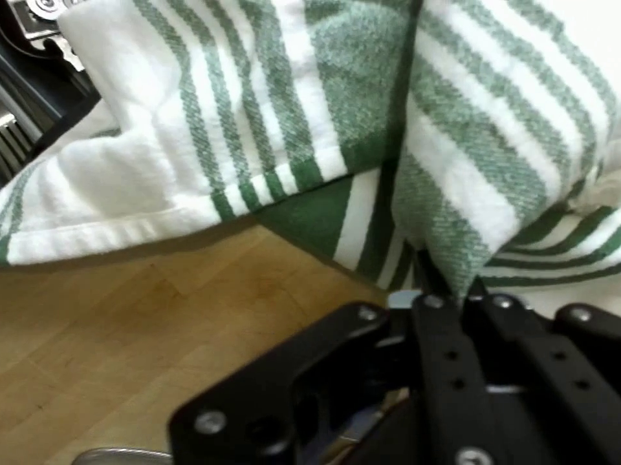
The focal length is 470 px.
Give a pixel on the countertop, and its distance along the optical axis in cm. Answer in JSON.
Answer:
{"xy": [129, 329], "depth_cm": 23.6}

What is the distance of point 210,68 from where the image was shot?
19.5 cm

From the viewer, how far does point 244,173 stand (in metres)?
0.202

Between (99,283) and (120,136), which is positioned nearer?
(120,136)

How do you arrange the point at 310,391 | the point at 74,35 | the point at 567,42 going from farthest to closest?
the point at 74,35 → the point at 567,42 → the point at 310,391

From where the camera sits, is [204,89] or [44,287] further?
[44,287]

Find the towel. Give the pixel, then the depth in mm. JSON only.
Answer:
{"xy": [471, 161], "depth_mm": 141}

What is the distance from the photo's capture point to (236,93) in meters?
0.194

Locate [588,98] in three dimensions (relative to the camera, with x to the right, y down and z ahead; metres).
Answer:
(0.087, -0.042, 0.141)

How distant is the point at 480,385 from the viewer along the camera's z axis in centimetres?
8.6

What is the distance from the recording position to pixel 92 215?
8.08 inches

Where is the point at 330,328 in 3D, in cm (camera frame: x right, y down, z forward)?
(0.5, 2.3, 11.4)

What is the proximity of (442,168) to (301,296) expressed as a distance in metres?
0.122

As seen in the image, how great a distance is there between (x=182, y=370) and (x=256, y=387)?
0.540 feet

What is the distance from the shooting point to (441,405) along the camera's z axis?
0.261 feet

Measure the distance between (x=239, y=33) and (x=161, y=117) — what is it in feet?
0.150

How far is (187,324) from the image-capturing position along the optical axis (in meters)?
0.239

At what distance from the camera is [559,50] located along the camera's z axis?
0.467 ft

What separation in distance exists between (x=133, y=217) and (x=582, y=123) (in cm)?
17.1
